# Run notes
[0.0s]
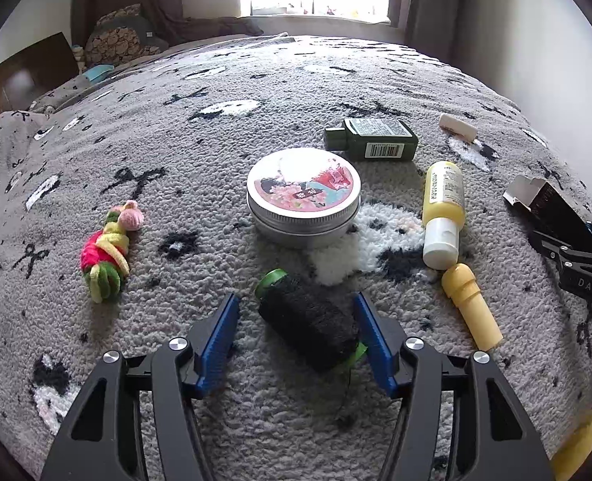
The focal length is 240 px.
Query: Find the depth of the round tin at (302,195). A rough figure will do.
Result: 13 centimetres
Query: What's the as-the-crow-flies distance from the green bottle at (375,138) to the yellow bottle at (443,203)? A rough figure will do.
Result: 8 centimetres
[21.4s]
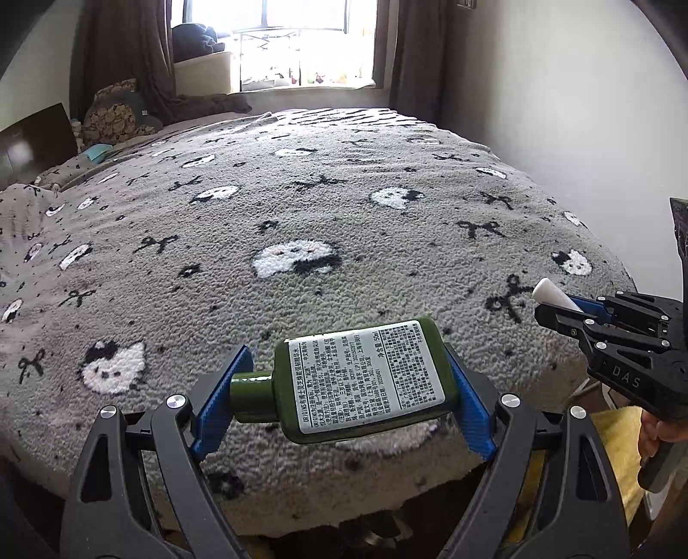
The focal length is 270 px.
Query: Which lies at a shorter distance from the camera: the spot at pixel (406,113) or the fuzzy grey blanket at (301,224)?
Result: The fuzzy grey blanket at (301,224)
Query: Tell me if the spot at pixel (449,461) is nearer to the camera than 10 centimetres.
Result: No
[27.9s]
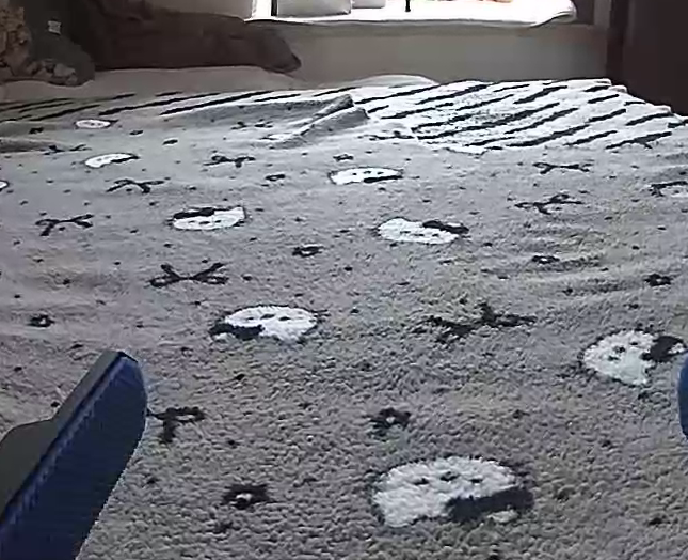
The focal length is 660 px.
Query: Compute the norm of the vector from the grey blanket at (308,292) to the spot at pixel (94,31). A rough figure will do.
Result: 135 centimetres
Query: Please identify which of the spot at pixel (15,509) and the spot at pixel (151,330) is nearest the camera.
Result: The spot at pixel (15,509)
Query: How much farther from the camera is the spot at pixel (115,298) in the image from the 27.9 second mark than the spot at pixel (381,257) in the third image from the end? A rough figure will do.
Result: 50 centimetres
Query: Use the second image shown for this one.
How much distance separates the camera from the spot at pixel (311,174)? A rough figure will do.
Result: 47 centimetres
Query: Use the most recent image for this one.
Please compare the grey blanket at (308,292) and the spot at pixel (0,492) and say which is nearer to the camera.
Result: The spot at pixel (0,492)
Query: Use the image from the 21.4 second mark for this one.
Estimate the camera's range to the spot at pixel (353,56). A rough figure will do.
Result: 165 centimetres
